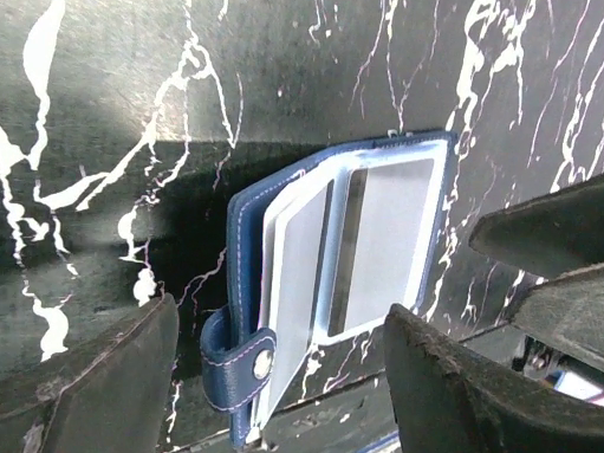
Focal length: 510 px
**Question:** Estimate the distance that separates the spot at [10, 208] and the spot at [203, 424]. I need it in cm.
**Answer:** around 13.9 centimeters

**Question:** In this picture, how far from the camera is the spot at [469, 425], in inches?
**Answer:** around 3.0 inches

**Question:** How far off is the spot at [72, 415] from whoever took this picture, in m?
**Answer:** around 0.073 meters

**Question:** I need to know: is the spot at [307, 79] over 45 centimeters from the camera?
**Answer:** nope

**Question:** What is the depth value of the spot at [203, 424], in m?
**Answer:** around 0.237 meters

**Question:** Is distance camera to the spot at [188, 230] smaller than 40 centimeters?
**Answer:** yep

